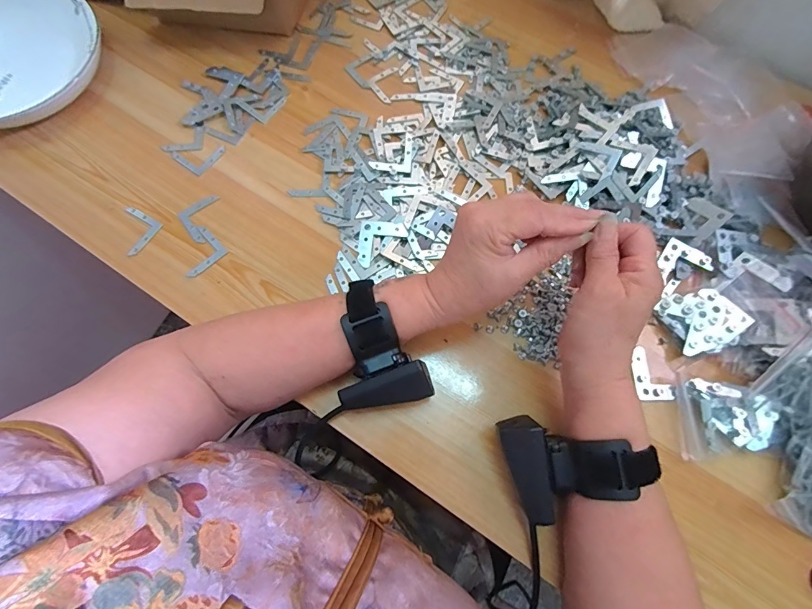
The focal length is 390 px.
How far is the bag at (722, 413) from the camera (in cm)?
31.1
